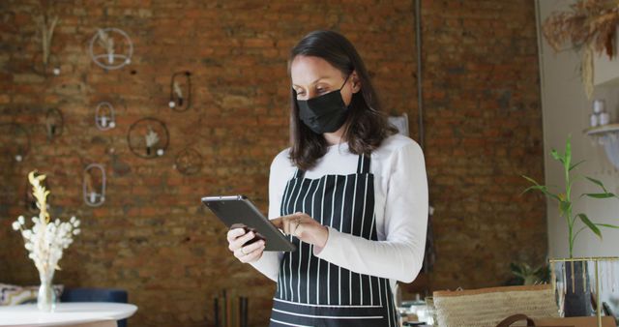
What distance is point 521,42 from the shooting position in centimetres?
686

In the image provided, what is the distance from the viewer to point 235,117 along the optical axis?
6395 mm

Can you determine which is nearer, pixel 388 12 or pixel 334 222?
pixel 334 222

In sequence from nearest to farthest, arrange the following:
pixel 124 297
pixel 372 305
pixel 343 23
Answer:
pixel 372 305 < pixel 124 297 < pixel 343 23

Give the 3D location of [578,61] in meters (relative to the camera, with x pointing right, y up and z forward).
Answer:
(2.31, 0.88, 6.10)

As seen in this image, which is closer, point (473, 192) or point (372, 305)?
point (372, 305)

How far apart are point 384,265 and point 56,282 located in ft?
16.8

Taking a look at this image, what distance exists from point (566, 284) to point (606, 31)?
11.2 feet

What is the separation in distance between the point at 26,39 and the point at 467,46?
4.03 meters

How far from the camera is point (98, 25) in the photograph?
248 inches

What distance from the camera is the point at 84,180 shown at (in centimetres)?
617

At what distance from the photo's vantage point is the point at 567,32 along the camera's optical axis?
5375 millimetres

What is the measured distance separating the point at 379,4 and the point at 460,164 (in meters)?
1.68

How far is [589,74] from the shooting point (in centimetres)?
542

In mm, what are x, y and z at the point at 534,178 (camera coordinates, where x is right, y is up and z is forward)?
(2149, -143, 6793)

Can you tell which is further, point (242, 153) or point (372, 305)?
point (242, 153)

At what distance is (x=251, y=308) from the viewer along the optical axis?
627cm

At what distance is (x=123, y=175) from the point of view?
6238mm

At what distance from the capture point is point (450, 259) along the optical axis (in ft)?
21.6

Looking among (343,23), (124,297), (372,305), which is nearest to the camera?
(372,305)

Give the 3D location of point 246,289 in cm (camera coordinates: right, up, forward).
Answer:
(-56, -111, 626)

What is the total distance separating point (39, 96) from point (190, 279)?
2067 mm

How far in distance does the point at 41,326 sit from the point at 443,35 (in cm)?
451
